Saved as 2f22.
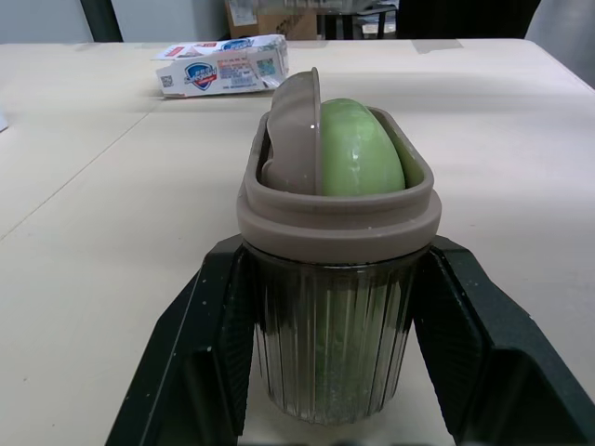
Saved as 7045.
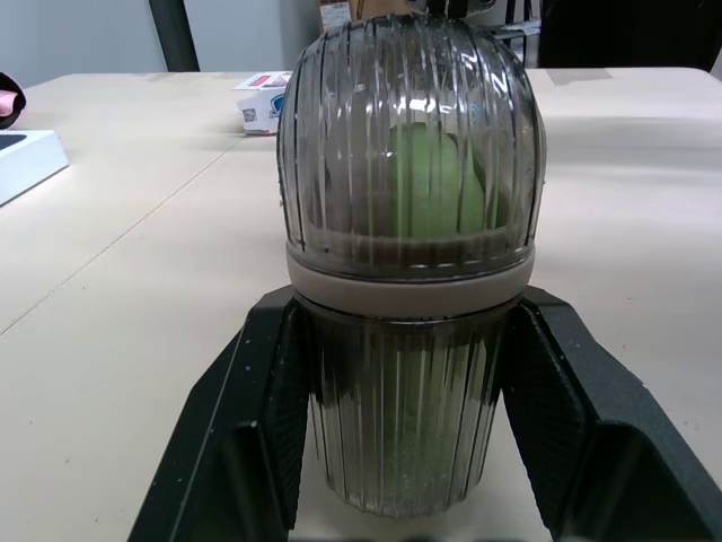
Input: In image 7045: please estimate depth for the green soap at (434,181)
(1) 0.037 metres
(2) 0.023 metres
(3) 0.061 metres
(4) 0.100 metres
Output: (3)
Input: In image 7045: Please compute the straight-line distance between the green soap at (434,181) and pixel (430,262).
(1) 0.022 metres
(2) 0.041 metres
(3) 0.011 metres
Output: (3)
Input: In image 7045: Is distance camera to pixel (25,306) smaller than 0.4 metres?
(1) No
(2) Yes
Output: (2)
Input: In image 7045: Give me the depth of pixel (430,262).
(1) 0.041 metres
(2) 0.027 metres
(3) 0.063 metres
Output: (3)
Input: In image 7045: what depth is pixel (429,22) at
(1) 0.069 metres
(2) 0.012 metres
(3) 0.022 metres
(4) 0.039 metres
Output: (1)
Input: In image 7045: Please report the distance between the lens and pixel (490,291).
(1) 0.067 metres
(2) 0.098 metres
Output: (1)
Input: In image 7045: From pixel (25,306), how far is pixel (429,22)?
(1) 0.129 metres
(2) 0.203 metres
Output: (2)
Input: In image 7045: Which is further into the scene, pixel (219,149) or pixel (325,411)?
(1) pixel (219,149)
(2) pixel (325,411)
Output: (1)
